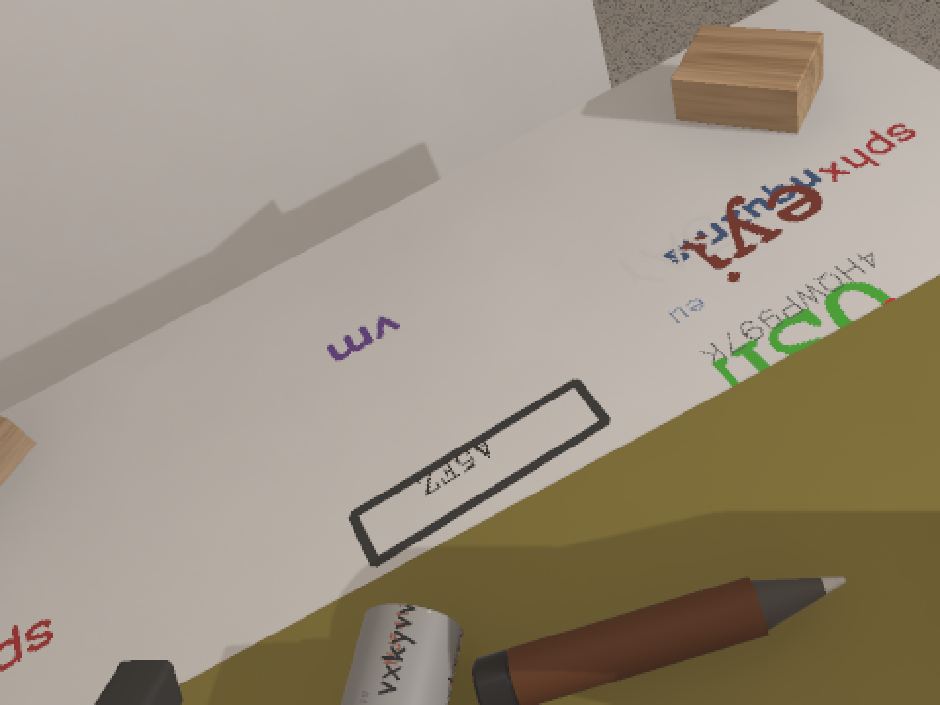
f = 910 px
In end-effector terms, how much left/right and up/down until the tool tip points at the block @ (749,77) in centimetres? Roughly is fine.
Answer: 6cm to the right and 3cm up.
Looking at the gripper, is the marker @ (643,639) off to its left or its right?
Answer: Confirmed: right.
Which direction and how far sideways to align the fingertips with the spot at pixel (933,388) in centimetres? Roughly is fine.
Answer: My estimate is 10cm to the right.
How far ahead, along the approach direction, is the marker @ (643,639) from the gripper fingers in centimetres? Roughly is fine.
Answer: 9cm ahead.
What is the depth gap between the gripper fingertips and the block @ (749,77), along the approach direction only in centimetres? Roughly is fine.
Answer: 28cm from the fingertips.
